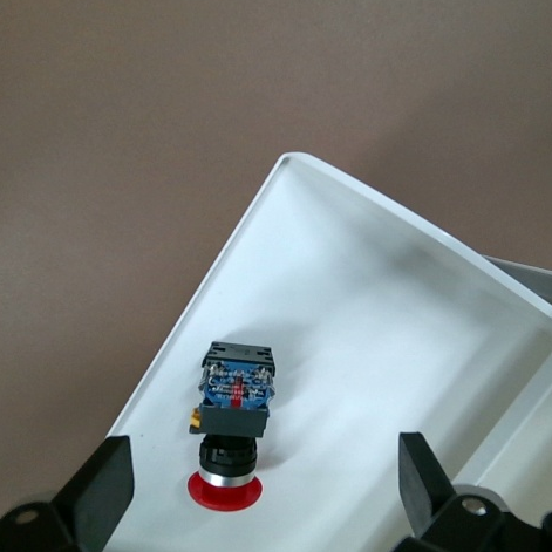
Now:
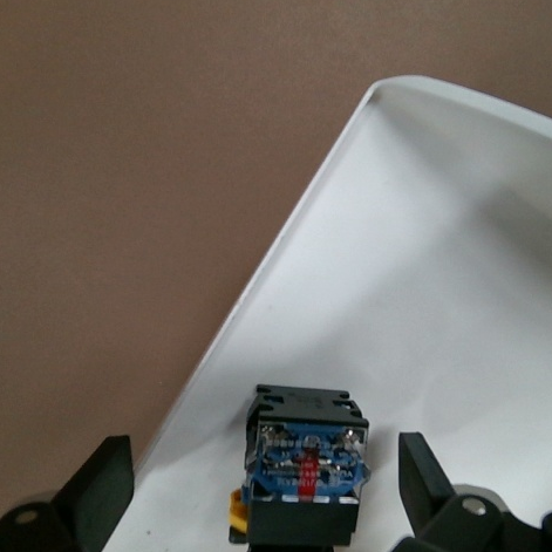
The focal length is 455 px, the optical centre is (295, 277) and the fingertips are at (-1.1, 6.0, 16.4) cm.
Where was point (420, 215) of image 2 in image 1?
[321, 239]
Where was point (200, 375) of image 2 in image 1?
[174, 336]
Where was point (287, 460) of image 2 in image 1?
[223, 384]
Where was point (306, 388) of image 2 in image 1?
[243, 344]
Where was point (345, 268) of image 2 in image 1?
[269, 269]
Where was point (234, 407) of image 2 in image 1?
[197, 356]
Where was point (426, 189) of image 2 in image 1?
[324, 223]
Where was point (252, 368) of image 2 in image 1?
[209, 331]
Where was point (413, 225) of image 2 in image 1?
[316, 246]
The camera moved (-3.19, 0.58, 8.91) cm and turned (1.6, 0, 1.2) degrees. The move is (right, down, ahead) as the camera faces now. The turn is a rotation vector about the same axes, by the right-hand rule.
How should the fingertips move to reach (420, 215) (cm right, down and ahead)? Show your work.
Same point in image 1: (321, 239)
Lens distortion: small
Corrected for the turn = (321, 239) rotated by (-1.6, 0, -1.2) degrees = (320, 251)
Shift in x = 320 − 420 = -100 px
Pixels from centre = 320 − 295 = 25 px
Depth = (focal length × move right − pixels from centre × move ahead) ÷ shift = (455 × (-3.19) − 25 × 8.91) ÷ (-100) = (-1451.45 − 222.75) ÷ (-100) = -1674.2 ÷ (-100) = 16.7 cm
Right of the camera = (x − centre x) × depth ÷ focal length = (420 − 295) × 16.7 ÷ 455 = 4.6 cm
Down from the camera = (y − centre y) × depth ÷ focal length = (215 − 277) × 16.7 ÷ 455 = -2.3 cm
From the fingertips = (right, down, depth) − fingertips = (4.6, -2.3, 16.7) − (-1.1, 6.0, 16.4) = (5.7, -8.3, 0.3) cm
Would the fingertips close on that exact spot? no
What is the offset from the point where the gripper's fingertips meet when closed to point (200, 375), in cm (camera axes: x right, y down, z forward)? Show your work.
Same point in image 1: (174, 336)
Lens distortion: small
Corrected for the turn = (174, 336) rotated by (-1.6, 0, -1.2) degrees = (175, 352)
Shift in x = 175 − 200 = -25 px
Pixels from centre = 175 − 295 = -120 px
Depth = (focal length × move right − pixels from centre × move ahead) ÷ shift = (455 × (-3.19) − (-120) × 8.91) ÷ (-25) = (-1451.45 − (-1069.2)) ÷ (-25) = -382.25 ÷ (-25) = 15.3 cm
Right of the camera = (x − centre x) × depth ÷ focal length = (200 − 295) × 15.3 ÷ 455 = -3.2 cm
Down from the camera = (y − centre y) × depth ÷ focal length = (375 − 277) × 15.3 ÷ 455 = 3.3 cm
From the fingertips = (right, down, depth) − fingertips = (-3.2, 3.3, 15.3) − (-1.1, 6.0, 16.4) = (-2.1, -2.7, -1.1) cm
Would the fingertips close on that exact spot? no
